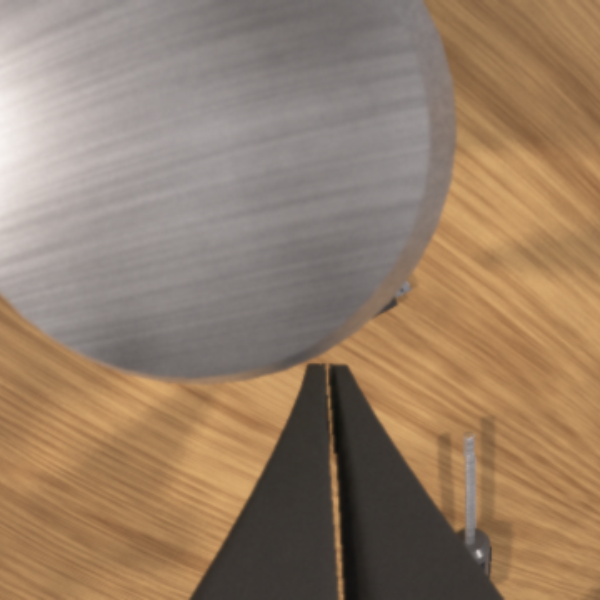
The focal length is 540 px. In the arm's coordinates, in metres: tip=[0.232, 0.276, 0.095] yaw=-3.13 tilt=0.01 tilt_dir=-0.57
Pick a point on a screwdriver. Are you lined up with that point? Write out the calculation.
Screwdriver: at (470, 537)
Where the gripper would land: (321, 270)
Gap right in the image ≈ 0.084 m
Gap up in the image ≈ -0.137 m
Image right, in the arm's axes = (cos(yaw), sin(yaw)) = (cos(-3.13), sin(-3.13)) = (-1.000, -0.012)
Image up, in the arm's axes = (-sin(yaw), cos(yaw)) = (0.012, -1.000)
Move = gap right × image right + gap up × image up = 0.084 × (-1.000, -0.012) + (-0.137) × (0.012, -1.000) = (-0.086, 0.136) m
Goal = tip + move = (0.232, 0.276) + (-0.086, 0.136) = (0.146, 0.412) m
Length of the move = √((-0.086)² + 0.136²) = 0.161 m
Lined up (within 0.02 m)? 0.161 ≥ 0.02, so no
